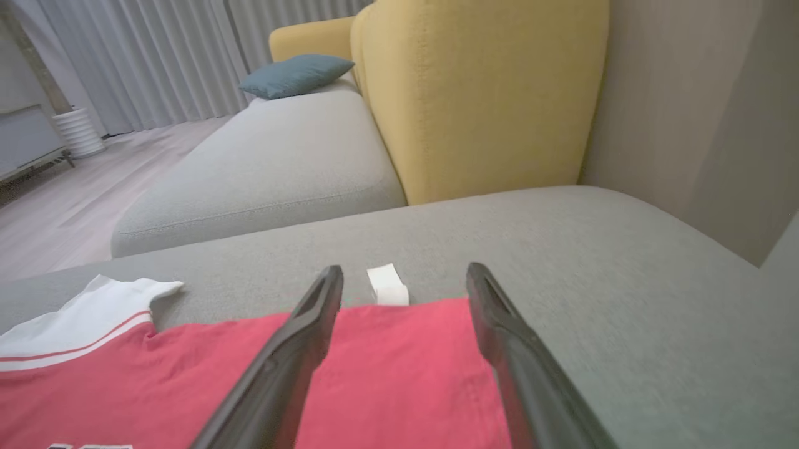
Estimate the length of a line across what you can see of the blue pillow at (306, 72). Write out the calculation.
Real size ≈ 56.5 cm
Edge pixels: (244, 91), (349, 60)
Size in the image = √((349 - 244)² + (91 - 60)²) = 109 px
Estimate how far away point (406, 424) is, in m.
0.172
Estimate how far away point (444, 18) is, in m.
0.388
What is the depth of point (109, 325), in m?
0.265
